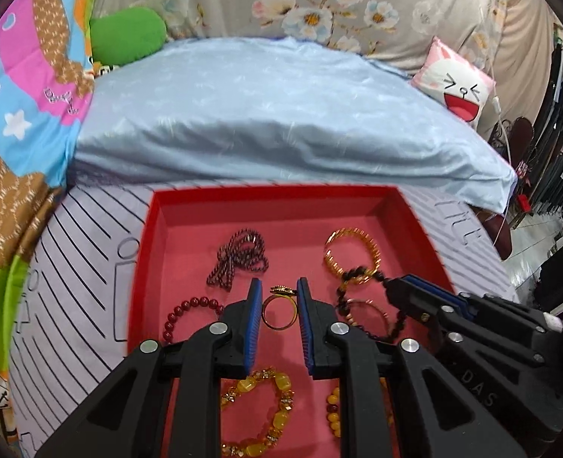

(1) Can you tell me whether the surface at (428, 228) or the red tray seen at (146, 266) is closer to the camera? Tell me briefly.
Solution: That would be the red tray seen at (146, 266).
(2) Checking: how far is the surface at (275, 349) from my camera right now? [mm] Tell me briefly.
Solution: Around 158 millimetres.
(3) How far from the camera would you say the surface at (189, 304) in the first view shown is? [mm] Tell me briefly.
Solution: The surface at (189, 304) in the first view shown sits about 166 millimetres away.
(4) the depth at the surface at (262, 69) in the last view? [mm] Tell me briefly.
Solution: The camera is 479 millimetres from the surface at (262, 69) in the last view.
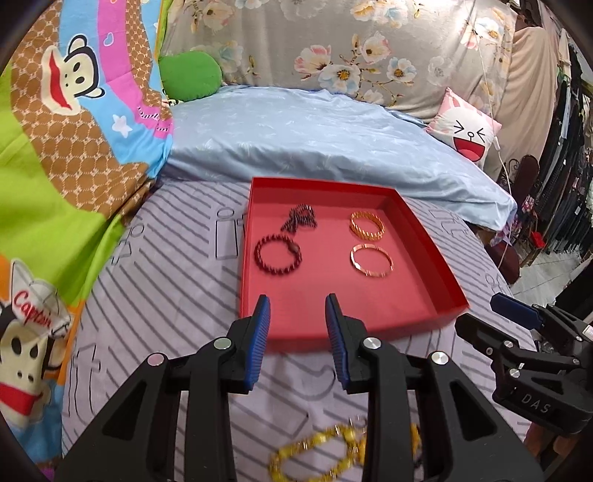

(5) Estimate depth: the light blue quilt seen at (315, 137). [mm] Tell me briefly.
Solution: Roughly 528 millimetres from the viewpoint.
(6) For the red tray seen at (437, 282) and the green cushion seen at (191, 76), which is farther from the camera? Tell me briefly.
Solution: The green cushion.
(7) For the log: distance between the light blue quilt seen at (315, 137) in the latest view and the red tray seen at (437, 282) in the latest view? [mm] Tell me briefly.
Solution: About 438 millimetres apart.
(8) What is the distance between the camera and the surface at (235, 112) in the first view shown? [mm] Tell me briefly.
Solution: Approximately 303 millimetres.
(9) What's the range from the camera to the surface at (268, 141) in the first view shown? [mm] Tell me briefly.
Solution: Maybe 317 millimetres.
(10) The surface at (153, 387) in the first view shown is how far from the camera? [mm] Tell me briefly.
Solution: I'd say 50 millimetres.
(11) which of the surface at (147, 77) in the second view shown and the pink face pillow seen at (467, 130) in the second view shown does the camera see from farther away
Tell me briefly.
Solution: The pink face pillow seen at (467, 130) in the second view shown, by depth.
